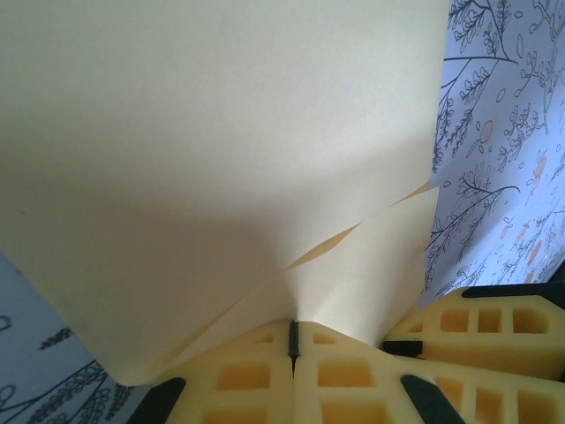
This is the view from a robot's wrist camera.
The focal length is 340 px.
Give me the range from the camera to the spot at pixel (x=465, y=271). (Unit: inches) A rough figure will do. Return JSON. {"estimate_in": 7}
In this photo, does the spot at pixel (x=433, y=255) lie less than 2.2 inches from the point the shot was taken from? Return JSON. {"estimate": false}
I need the actual distance from the spot at pixel (x=119, y=364) to the spot at pixel (x=517, y=200), not the on-screen one. (Unit: inches) A rough figure will do. Return JSON. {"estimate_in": 8}
Of the spot at pixel (x=517, y=200) and the spot at pixel (x=189, y=318), is the latter farther from the camera? Return JSON. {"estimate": false}
How far apart, point to point, are the spot at pixel (x=465, y=271) and the spot at pixel (x=348, y=45)? (Unit: inches) A rough figure will do. Return JSON. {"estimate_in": 6}
Which one is closer up, the spot at pixel (x=119, y=364) or the spot at pixel (x=446, y=130)? Return JSON. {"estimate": "spot at pixel (x=119, y=364)"}
